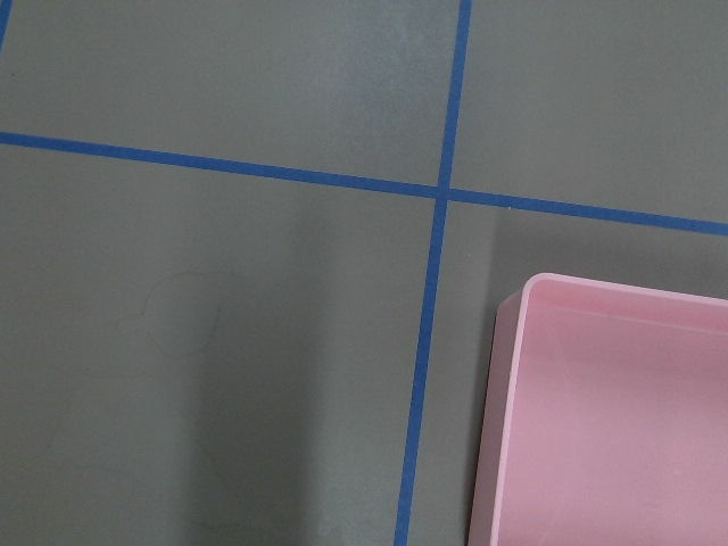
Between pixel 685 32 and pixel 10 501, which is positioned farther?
pixel 685 32

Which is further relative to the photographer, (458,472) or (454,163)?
(454,163)

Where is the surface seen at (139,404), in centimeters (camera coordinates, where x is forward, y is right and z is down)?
(42.0, -18.1, 10.6)

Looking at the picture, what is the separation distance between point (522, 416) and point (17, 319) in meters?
0.415

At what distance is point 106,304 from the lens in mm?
429

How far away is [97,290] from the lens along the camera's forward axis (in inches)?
16.96

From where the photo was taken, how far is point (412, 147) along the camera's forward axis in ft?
1.452

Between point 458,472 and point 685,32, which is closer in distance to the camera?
point 458,472

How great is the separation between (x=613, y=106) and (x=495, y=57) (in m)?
0.108

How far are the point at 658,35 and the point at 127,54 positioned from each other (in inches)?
18.02

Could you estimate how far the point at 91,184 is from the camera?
441 millimetres

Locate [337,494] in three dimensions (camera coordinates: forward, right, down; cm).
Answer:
(41.1, -2.2, 17.4)

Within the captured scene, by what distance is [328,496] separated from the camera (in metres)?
0.410

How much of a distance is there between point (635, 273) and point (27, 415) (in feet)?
1.652

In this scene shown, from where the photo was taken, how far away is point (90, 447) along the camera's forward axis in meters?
0.416

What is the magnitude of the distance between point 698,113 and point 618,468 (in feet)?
0.990

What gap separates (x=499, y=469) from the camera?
0.318 meters

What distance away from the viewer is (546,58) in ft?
1.478

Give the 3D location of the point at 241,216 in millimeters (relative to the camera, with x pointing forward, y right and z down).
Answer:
(437, -103, -45)

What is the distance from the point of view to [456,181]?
0.439 metres

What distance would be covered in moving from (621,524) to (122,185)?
0.483 metres
